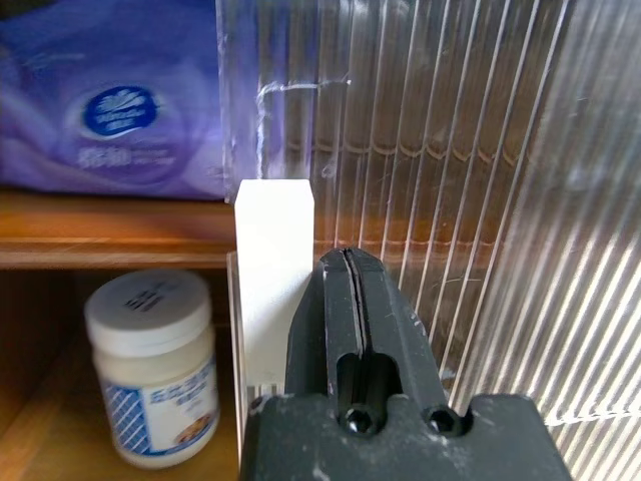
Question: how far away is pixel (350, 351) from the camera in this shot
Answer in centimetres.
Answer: 6.7

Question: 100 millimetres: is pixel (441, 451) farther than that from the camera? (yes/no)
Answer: No.

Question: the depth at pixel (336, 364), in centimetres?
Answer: 6.6

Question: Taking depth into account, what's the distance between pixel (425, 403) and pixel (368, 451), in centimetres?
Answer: 1.4

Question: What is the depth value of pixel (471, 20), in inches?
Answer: 4.8

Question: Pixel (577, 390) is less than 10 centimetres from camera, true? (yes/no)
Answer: No.

